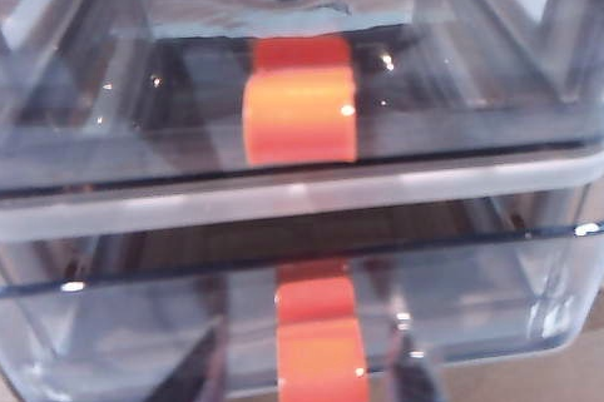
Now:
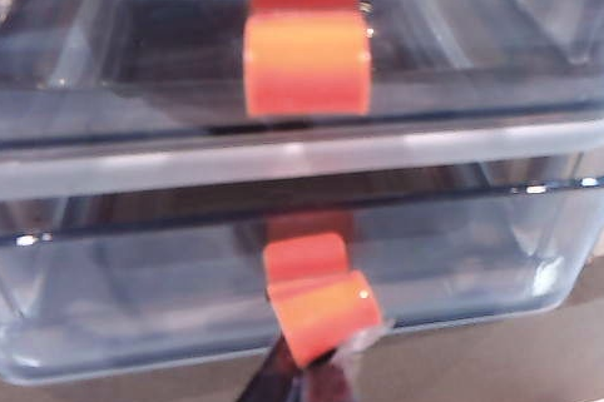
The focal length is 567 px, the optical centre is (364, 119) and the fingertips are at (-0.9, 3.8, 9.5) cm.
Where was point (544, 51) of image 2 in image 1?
[536, 92]
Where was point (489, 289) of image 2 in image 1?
[499, 330]
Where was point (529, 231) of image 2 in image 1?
[537, 270]
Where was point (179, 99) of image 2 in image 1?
[196, 144]
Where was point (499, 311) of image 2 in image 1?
[510, 351]
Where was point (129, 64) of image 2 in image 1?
[161, 103]
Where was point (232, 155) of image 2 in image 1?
[243, 196]
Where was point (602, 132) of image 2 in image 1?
[594, 168]
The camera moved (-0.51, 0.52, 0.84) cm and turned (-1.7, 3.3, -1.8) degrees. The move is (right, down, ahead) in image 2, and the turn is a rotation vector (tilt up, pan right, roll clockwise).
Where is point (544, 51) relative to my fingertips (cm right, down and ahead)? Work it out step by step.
Match in image 1: (536, 92)
Lens distortion: small
Without the rotation = (536, 92) rotated by (1.7, -3.3, 1.8) degrees = (502, 80)
Disparity in x = 502 - 544 = -42 px
Pixels from centre = 502 - 364 = 138 px
Depth = (focal length * move right - pixels from centre * move ahead) / disparity = (567 * (-0.51) - 138 * 0.84) / (-42) = (-289.17 - 115.92) / (-42) = -405.09 / (-42) = 9.6 cm
Right of the camera = (x - centre x) * depth / focal length = (544 - 364) * 9.6 / 567 = 3.0 cm
Down from the camera = (y - centre y) * depth / focal length = (51 - 119) * 9.6 / 567 = -1.2 cm
Offset = (right, down, depth) - fingertips = (3.0, -1.2, 9.6) - (-0.9, 3.8, 9.5) = (3.9, -5.0, 0.1) cm
If I closed now, would that point be between the fingertips? no
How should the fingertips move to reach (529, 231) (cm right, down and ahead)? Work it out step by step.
Match in image 1: (537, 270)
Lens distortion: small
Without the rotation = (537, 270) rotated by (1.7, -3.3, 1.8) degrees = (496, 255)
Disparity in x = 496 - 529 = -33 px
Pixels from centre = 496 - 364 = 132 px
Depth = (focal length * move right - pixels from centre * move ahead) / disparity = (567 * (-0.51) - 132 * 0.84) / (-33) = (-289.17 - 110.88) / (-33) = -400.05 / (-33) = 12.1 cm
Right of the camera = (x - centre x) * depth / focal length = (529 - 364) * 12.1 / 567 = 3.5 cm
Down from the camera = (y - centre y) * depth / focal length = (231 - 119) * 12.1 / 567 = 2.4 cm
Offset = (right, down, depth) - fingertips = (3.5, 2.4, 12.1) - (-0.9, 3.8, 9.5) = (4.4, -1.4, 2.6) cm
If I closed now, would that point be between the fingertips? no
